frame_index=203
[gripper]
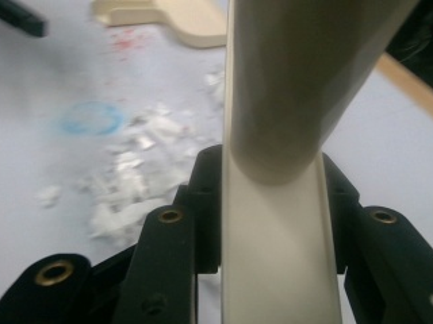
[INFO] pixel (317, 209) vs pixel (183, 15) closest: Pixel (317, 209)
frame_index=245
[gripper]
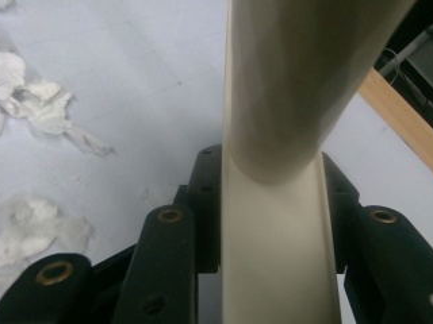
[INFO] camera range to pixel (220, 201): 8.1 cm
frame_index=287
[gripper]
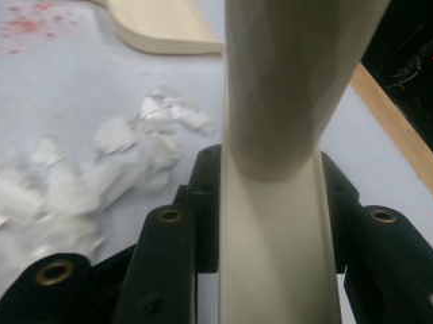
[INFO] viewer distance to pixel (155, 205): 19.2 cm
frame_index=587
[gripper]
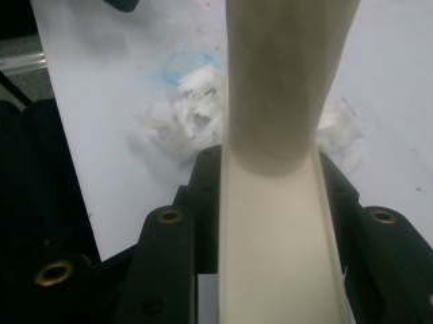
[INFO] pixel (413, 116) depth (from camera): 23.3 cm
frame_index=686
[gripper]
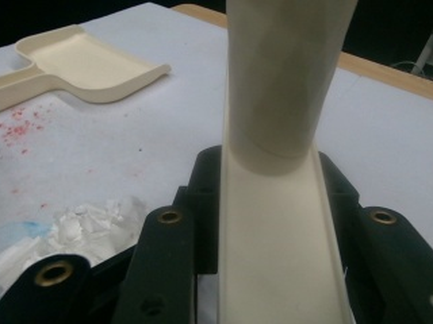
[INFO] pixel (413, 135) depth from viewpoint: 28.6 cm
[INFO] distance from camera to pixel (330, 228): 7.3 cm
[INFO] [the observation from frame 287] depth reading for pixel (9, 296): 5.5 cm
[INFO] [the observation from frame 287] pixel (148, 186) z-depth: 19.8 cm
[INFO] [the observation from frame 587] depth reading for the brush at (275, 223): 7.6 cm
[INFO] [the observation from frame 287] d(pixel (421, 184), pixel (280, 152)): 29.5 cm
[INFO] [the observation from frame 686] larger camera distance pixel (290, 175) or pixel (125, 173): Pixel (125, 173)
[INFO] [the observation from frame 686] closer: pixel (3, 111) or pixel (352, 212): Pixel (352, 212)
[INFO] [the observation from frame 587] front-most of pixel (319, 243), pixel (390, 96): Pixel (319, 243)
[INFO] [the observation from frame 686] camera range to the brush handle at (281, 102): 6.8 cm
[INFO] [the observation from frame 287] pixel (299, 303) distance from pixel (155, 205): 14.0 cm
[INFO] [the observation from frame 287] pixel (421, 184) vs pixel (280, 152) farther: Pixel (421, 184)
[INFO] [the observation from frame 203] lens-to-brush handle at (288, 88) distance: 6.0 cm
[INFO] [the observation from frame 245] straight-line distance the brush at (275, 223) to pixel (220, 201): 1.6 cm
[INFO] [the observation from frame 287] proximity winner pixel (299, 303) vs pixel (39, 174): Pixel (299, 303)
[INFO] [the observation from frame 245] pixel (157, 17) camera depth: 22.6 cm
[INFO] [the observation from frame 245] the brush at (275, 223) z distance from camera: 7.6 cm
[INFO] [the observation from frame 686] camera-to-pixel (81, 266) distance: 6.2 cm
